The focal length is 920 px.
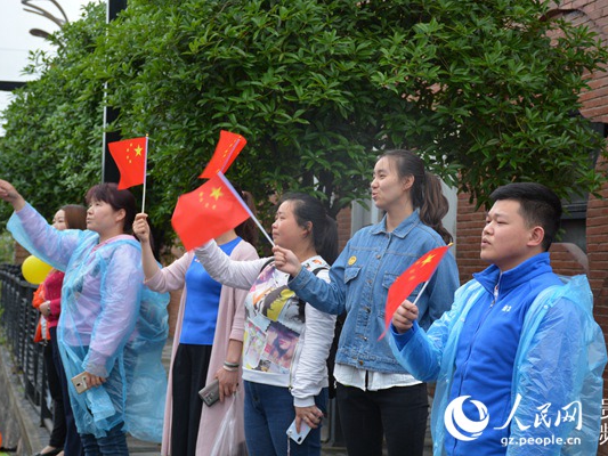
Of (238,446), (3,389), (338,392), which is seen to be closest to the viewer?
(338,392)

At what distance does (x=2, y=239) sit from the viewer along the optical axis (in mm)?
29371

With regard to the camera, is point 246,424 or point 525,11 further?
point 525,11

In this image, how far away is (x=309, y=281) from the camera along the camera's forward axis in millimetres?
4074

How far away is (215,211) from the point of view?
435 centimetres

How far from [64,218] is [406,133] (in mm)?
3149

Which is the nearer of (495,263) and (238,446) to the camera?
(495,263)

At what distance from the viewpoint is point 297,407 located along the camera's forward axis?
14.0 feet

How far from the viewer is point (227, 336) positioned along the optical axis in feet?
16.5

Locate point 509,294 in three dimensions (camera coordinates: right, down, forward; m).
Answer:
(0.67, 0.22, 3.03)

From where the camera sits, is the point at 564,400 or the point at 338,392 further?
the point at 338,392

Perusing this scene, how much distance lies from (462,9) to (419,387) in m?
2.48

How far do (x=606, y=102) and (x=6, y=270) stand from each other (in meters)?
15.0

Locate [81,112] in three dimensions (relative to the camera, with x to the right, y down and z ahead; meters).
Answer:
(-2.55, -1.33, 10.62)

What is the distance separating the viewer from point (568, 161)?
5275 millimetres

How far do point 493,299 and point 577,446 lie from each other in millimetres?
546

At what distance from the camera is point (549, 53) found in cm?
565

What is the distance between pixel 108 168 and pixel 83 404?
1.96 meters

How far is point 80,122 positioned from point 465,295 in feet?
26.6

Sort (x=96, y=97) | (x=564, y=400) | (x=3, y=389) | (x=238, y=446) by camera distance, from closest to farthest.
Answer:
(x=564, y=400) → (x=238, y=446) → (x=96, y=97) → (x=3, y=389)

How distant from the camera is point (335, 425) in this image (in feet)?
25.1

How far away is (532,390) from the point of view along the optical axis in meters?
2.79

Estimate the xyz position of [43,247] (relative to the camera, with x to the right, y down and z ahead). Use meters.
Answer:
(-1.70, 0.13, 6.05)
